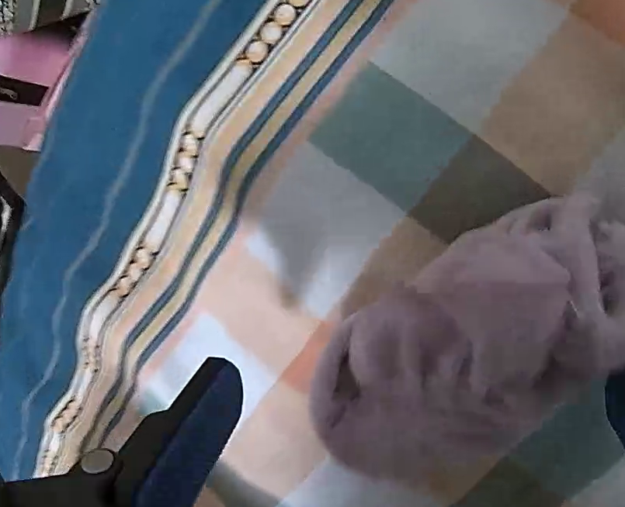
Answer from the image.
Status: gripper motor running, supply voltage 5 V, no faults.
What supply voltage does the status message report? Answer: 5 V
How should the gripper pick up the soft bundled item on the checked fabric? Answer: Pinch a raised fold gently and lift slowly so that the fabric underneath isn't dragged along.
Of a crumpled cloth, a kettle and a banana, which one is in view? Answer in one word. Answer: Cloth
Estimate the camera's range to the crumpled mauve fleece cloth at (480, 326). Measure in millimeters. Answer in JSON. Answer: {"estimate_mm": 83}
Seen from the camera, which is farther off, point (92, 36) or point (386, 318)? Answer in JSON. Answer: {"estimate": "point (92, 36)"}
How far are point (386, 318) and point (586, 170) from each other? Measure in millimeters. Answer in JSON. Answer: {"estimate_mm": 62}
Please estimate how far the crumpled mauve fleece cloth at (480, 326) lies from point (490, 322). Measure in millimeters. Answer in JSON. Answer: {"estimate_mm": 2}
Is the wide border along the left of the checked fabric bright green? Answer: No, the wide border is blue.
